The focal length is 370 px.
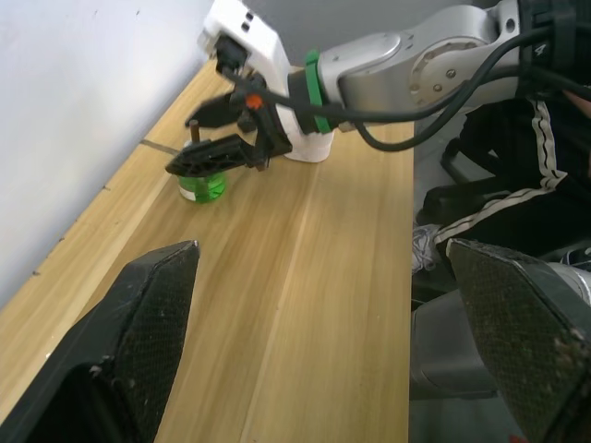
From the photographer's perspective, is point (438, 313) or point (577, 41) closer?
point (577, 41)

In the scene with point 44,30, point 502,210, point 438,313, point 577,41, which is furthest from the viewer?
point 502,210

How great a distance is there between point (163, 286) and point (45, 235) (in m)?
0.295

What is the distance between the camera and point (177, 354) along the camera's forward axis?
8.2cm

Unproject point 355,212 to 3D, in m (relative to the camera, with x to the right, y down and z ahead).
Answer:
(0.056, -0.007, 0.335)

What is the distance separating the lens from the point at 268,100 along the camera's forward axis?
242mm

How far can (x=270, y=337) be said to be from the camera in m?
0.256

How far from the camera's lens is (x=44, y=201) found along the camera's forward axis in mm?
301

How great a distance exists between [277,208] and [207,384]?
0.160 m

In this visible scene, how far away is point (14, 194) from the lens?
27.3cm

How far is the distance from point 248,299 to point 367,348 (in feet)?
0.305

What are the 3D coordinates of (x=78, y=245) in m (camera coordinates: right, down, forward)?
(-0.181, 0.022, 0.304)

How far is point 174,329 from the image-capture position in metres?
0.080

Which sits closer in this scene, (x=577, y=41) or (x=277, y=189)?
(x=577, y=41)

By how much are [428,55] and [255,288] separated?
7.81 inches

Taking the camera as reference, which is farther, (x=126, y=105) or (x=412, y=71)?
(x=126, y=105)

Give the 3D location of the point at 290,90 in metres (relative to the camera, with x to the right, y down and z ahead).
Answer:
(-0.003, -0.093, 0.264)

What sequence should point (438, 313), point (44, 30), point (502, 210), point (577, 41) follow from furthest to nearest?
point (502, 210), point (438, 313), point (44, 30), point (577, 41)

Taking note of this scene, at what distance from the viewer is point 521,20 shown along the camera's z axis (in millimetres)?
204

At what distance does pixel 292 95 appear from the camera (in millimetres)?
264

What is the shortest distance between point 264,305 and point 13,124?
0.226 m

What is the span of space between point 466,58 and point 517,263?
18.2 centimetres

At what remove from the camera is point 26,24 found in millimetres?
256
